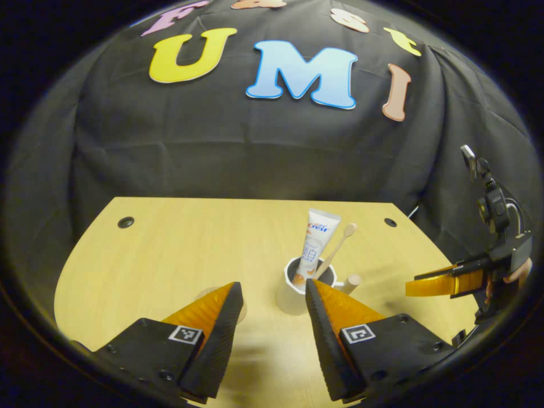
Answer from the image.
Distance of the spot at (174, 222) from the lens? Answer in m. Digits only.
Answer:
0.473
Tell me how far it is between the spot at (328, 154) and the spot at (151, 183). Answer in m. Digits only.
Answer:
0.690
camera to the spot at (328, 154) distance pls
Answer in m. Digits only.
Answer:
0.629
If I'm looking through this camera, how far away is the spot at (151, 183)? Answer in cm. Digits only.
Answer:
58.9
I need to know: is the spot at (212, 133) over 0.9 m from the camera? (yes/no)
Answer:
No.
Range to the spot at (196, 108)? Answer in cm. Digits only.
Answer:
48.7
